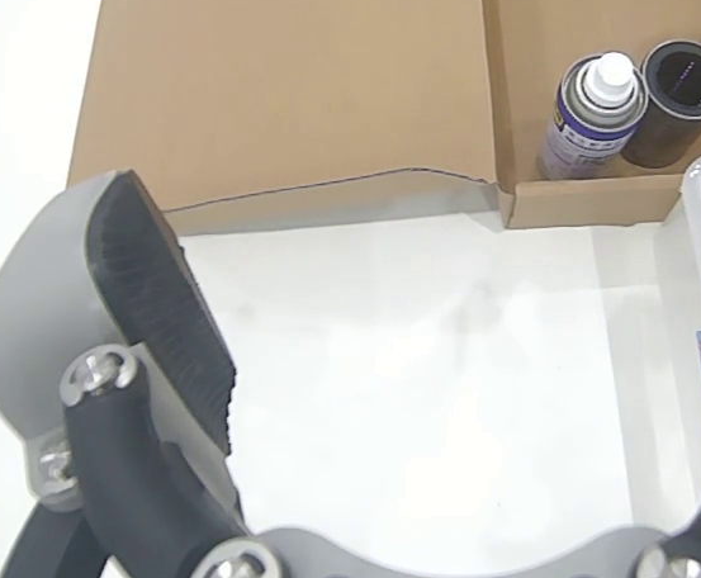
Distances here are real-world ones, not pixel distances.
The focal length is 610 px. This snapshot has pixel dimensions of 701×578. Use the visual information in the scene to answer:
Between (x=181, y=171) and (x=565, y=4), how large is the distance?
27.8 centimetres

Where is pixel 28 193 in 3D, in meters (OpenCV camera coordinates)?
(-0.205, -0.062, 0.417)

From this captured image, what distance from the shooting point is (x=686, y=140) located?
0.31m

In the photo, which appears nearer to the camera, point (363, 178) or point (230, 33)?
point (363, 178)

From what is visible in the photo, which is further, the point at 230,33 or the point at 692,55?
the point at 230,33

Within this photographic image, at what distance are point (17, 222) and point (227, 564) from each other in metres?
0.40

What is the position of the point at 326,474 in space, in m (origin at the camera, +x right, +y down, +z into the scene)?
(-0.012, 0.099, 0.356)

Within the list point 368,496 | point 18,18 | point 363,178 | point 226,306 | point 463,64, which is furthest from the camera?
point 18,18

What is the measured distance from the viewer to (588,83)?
0.860 feet

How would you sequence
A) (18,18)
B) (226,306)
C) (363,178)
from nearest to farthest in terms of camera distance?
(363,178) < (226,306) < (18,18)

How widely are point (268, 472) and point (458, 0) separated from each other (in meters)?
0.28

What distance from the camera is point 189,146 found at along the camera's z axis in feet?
1.25

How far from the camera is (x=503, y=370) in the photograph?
1.144 feet

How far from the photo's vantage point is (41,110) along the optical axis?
1.402ft

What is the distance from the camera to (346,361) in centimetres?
36.4

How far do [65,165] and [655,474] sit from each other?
0.40m

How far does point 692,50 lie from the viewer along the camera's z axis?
0.29 metres

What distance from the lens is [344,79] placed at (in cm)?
34.8

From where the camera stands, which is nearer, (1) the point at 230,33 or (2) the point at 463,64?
(2) the point at 463,64

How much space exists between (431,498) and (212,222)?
0.635 feet

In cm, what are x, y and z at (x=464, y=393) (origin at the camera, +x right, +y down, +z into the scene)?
(6.4, 5.9, 35.0)

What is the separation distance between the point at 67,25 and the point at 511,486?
1.389 feet

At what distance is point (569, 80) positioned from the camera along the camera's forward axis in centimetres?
27.3
